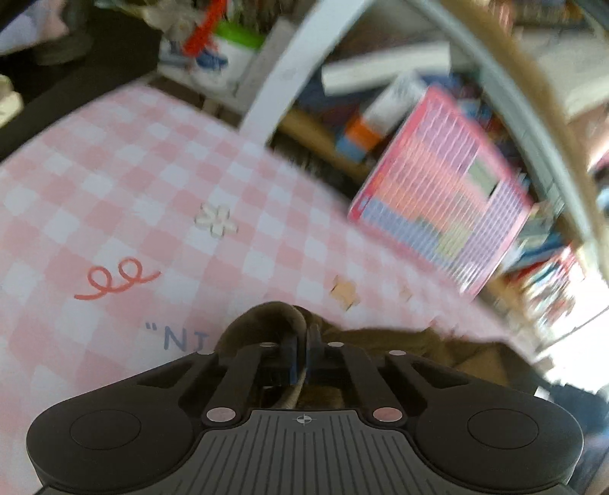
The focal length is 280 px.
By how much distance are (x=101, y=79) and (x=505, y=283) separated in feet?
2.749

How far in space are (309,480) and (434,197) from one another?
1.267 feet

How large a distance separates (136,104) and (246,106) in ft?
0.565

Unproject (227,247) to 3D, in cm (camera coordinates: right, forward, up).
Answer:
(-6.3, 22.4, 1.2)

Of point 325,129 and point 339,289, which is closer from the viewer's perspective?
point 339,289

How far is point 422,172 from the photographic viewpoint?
0.339m

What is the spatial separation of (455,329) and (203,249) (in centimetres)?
36.5

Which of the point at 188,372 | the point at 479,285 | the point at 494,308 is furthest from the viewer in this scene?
the point at 494,308

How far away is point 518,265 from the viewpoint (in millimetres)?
517

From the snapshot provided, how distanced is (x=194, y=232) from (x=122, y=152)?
0.112 metres

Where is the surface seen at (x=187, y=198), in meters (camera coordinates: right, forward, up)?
(-0.102, 0.227, 0.055)

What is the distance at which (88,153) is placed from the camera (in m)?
0.184

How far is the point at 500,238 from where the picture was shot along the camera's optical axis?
1.357 ft

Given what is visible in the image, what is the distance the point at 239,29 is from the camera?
1.042 ft

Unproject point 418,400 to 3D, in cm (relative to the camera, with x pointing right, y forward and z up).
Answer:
(3.1, 6.6, -3.7)

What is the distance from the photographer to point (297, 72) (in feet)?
0.903

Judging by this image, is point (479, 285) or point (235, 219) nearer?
point (235, 219)

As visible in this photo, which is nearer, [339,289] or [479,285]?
[339,289]

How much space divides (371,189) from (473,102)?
23.0cm

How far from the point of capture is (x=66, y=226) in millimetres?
147

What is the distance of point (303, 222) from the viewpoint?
0.990 feet

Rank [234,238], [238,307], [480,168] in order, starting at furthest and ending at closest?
[480,168] → [234,238] → [238,307]

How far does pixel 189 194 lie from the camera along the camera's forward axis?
0.757ft
